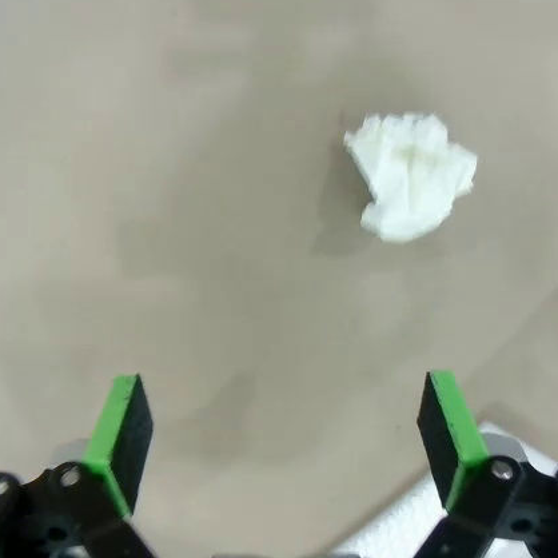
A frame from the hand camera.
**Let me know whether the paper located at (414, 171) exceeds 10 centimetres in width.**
no

